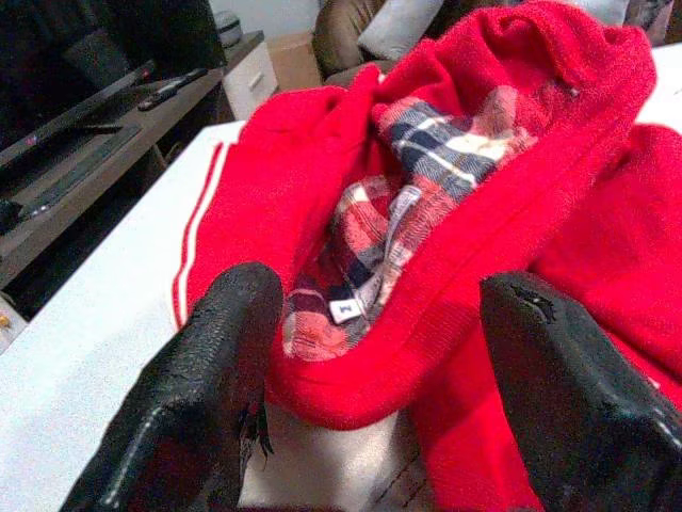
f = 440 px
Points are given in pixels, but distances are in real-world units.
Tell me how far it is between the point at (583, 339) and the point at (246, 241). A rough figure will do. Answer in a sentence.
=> Between the point at (583, 339) and the point at (246, 241), the distance is 0.12 m.
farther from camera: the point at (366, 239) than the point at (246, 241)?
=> yep
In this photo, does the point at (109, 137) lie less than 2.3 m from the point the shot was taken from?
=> yep
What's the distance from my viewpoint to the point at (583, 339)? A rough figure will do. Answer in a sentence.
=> Looking through the camera, the point at (583, 339) is about 0.07 m away.
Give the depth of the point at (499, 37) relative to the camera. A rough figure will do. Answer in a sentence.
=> The photo places the point at (499, 37) at a depth of 0.17 m.
